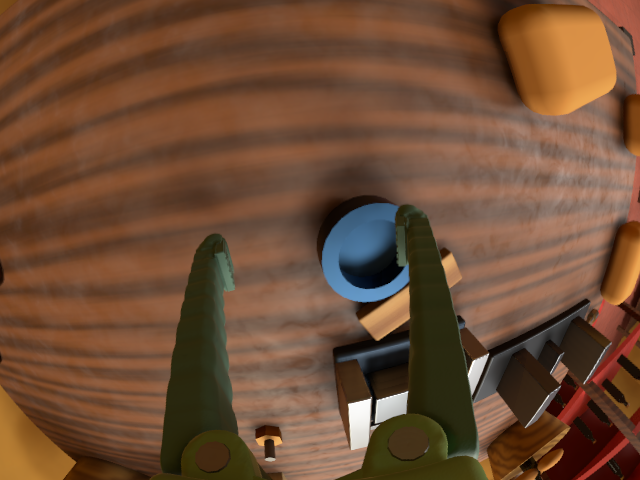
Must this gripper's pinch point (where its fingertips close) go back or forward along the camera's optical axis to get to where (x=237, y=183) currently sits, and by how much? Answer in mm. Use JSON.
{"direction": "forward", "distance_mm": 24}

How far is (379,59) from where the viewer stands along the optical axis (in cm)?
23.2

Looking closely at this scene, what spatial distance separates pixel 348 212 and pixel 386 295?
0.104 metres

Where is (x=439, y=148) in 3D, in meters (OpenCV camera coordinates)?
(0.132, -0.101, 0.276)

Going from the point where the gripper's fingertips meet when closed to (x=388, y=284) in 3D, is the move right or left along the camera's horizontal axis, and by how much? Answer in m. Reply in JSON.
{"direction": "right", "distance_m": 0.079}

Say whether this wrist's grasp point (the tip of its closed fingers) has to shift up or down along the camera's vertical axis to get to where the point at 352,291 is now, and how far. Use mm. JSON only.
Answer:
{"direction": "down", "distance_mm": 52}

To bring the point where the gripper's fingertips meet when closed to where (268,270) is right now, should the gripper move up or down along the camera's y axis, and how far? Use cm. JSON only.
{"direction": "down", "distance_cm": 3.2}

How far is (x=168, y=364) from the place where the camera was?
1.066 feet

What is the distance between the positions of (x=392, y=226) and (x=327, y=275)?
0.089 metres

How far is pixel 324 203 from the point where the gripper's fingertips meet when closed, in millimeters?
60

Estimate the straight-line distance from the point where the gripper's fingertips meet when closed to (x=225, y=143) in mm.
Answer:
123

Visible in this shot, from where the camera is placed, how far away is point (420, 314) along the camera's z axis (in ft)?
0.320

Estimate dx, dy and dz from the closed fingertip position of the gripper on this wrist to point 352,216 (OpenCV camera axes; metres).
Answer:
(0.036, -0.022, 0.018)

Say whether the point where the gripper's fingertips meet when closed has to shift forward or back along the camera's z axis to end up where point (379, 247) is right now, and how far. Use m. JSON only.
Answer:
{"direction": "forward", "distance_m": 0.065}

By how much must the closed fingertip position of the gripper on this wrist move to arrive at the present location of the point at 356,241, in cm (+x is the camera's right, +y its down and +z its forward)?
(4.5, 0.1, 5.8)

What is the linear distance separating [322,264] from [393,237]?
3.49 inches

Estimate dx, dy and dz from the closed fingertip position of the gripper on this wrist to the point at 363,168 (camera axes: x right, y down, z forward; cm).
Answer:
(5.1, -7.3, 3.8)

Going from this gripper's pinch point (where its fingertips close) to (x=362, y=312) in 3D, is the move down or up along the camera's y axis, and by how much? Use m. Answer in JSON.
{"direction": "down", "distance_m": 0.087}

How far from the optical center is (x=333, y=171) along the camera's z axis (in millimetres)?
268

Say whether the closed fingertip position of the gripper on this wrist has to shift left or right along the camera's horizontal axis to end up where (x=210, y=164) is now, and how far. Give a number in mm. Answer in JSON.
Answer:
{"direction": "left", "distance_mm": 98}
